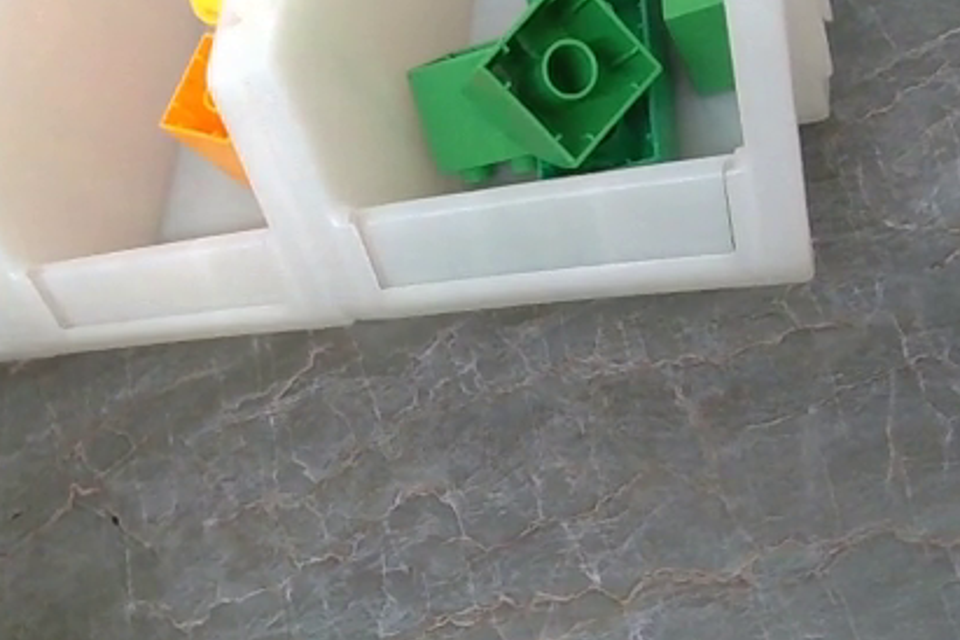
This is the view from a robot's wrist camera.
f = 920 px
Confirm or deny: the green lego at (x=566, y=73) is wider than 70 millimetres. No
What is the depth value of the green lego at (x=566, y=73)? Around 213 millimetres
